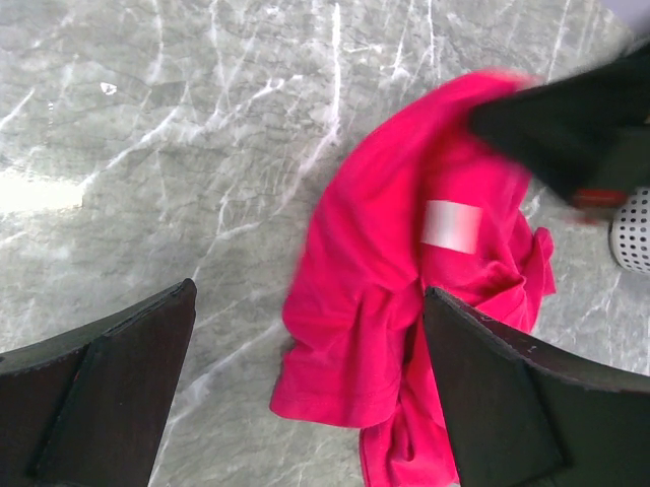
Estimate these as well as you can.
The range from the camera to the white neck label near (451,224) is 239 millimeters.
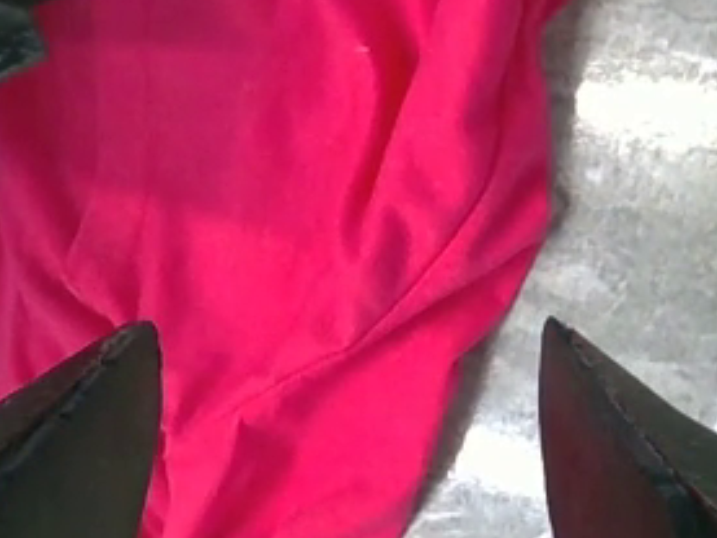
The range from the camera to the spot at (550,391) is 136 millimeters.
